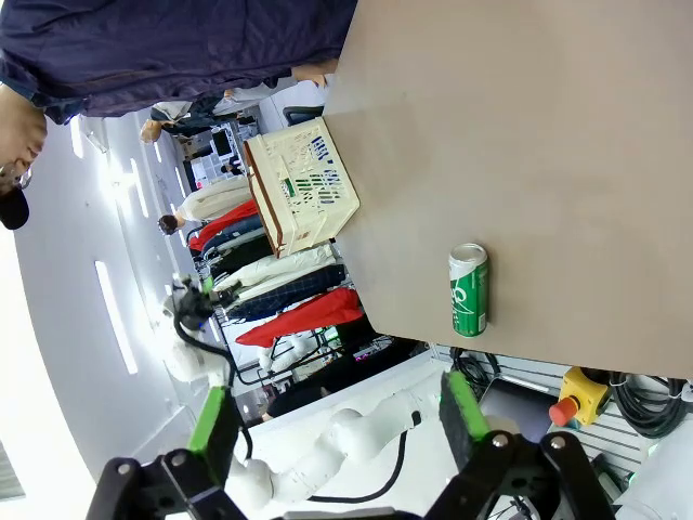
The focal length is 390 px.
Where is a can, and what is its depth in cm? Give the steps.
Location: (468, 257)
Endpoints: (450, 290), (487, 290)
Size in pixels = 487 - 450 = 37 px
True size ≈ 5.1 cm
Depth = focal length * true size / size in pixels = 390 * 5.1 / 37 = 53.8 cm
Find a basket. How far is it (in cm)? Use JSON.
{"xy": [301, 189], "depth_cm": 88.0}
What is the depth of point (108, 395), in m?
2.503
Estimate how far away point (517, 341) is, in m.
0.497
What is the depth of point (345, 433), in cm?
98.7
